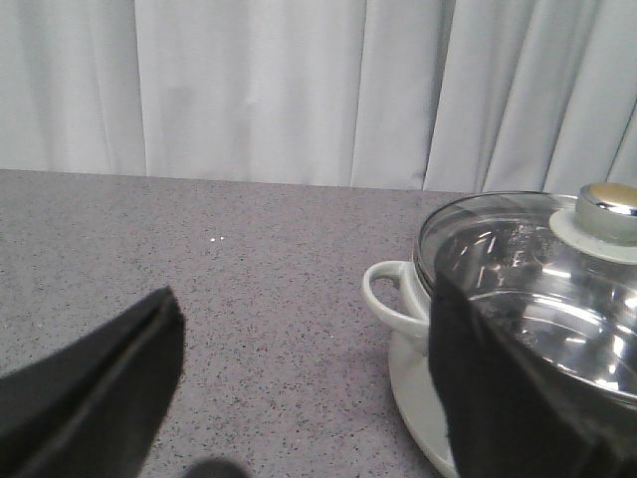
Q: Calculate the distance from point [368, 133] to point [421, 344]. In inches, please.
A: 18.5 in
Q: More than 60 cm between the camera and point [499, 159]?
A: yes
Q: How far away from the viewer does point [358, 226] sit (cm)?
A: 66.4 cm
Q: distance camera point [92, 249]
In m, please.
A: 0.580 m
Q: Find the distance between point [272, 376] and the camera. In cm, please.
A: 41.7 cm
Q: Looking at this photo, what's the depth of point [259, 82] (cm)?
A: 70.4 cm
